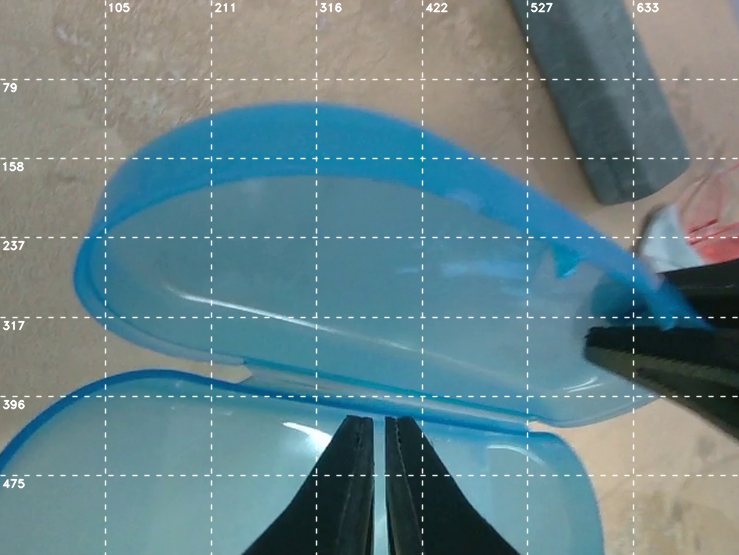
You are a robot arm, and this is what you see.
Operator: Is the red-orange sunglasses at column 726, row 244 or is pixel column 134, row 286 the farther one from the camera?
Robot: The farther one is the red-orange sunglasses at column 726, row 244.
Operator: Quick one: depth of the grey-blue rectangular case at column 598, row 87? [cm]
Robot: It's 27.1 centimetres away.
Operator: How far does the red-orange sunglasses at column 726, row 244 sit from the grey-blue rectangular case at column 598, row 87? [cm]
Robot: Approximately 21.2 centimetres.
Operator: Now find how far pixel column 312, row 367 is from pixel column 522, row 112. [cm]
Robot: The distance is about 20.6 centimetres.
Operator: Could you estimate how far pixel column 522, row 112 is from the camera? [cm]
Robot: Close to 27.9 centimetres.
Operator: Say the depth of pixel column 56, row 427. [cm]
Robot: Approximately 14.0 centimetres.
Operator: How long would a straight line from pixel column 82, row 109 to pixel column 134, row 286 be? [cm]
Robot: Around 6.6 centimetres, point to point.
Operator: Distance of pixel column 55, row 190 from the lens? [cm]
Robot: 15.3 centimetres.
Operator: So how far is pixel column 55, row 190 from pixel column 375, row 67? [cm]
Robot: Approximately 15.1 centimetres.
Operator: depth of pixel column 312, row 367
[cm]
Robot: That's 17.1 centimetres.
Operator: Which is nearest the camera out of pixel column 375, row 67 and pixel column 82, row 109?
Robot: Pixel column 82, row 109 is nearer the lens.
